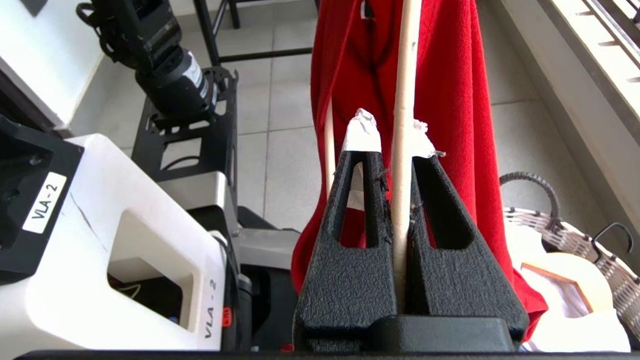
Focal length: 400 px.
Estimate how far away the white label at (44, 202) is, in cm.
24.1
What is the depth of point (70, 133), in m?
1.217
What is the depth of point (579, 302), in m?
0.540
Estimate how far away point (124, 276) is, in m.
0.451
